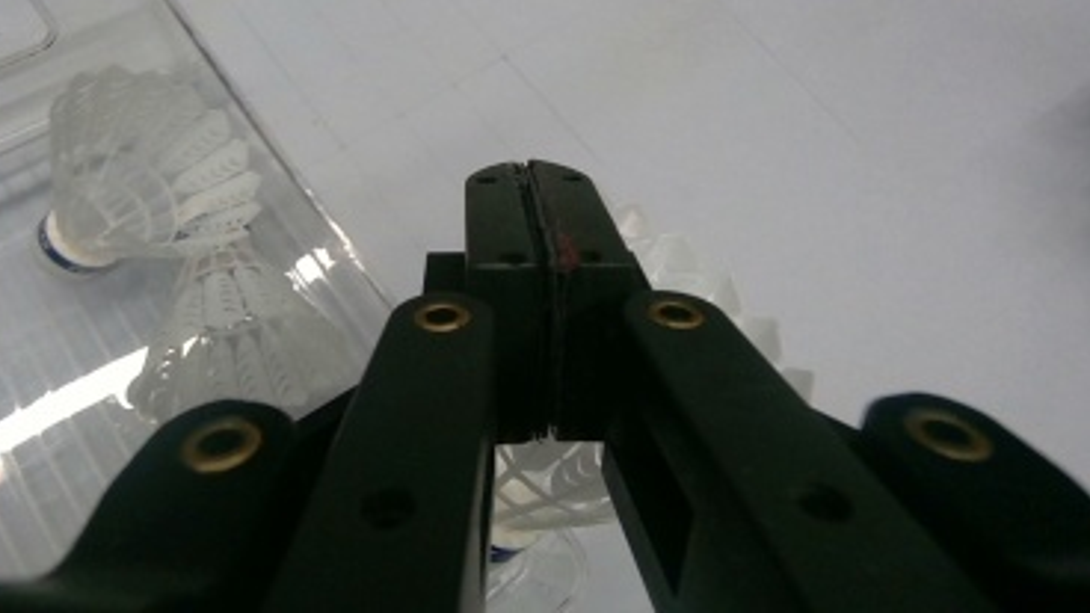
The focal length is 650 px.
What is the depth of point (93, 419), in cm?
22.4
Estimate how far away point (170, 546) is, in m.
0.05
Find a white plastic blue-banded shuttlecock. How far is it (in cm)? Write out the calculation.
Position in the image: (155, 182)
Opposite edges: (149, 72), (149, 256)
Apparent size = 256 - 72 = 184 px
True size ≈ 5.9 cm
Distance from the camera = focal length · true size / apparent size = 650 · 5.9 / 184 = 20.8 cm
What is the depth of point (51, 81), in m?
0.27
